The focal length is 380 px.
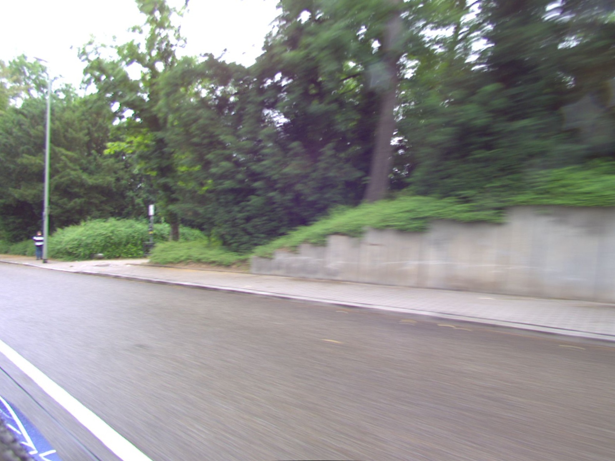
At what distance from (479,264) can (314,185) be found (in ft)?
17.0

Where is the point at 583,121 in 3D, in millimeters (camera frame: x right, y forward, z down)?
(5081, 6881, -1945)

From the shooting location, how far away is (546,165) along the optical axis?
6776 mm

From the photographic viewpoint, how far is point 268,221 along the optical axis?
12.2 m

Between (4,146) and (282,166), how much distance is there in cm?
2382

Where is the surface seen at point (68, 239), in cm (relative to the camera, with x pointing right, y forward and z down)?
(-1312, 2155, 50)

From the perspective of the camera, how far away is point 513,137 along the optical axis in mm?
6952

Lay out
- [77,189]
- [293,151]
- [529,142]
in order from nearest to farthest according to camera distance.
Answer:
[529,142], [293,151], [77,189]

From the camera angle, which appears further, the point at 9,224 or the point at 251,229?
the point at 9,224

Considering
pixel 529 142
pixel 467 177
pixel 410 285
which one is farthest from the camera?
pixel 410 285

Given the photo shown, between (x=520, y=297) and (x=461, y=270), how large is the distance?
119cm

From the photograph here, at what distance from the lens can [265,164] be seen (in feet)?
39.6

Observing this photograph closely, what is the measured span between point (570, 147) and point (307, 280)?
651cm

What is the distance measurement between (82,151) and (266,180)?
21.3 m

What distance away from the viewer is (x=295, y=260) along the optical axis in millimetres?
10684

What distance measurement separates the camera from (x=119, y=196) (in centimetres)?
2909

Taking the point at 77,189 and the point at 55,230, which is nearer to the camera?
the point at 77,189

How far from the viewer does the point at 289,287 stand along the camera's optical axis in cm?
906

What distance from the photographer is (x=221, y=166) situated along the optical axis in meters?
12.6

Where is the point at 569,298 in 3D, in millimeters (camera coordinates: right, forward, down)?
(4493, 6434, 1135)

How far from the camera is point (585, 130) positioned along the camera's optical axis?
7638 mm

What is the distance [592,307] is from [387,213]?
437cm

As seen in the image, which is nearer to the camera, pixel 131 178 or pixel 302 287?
pixel 302 287
